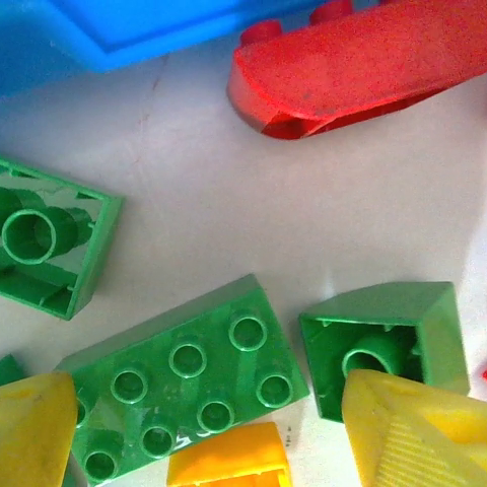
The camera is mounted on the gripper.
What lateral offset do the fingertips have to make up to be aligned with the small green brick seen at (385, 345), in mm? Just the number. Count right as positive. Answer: 42
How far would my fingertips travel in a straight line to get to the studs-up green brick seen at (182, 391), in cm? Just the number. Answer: 0.9
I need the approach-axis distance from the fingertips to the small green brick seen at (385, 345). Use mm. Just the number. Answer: 6
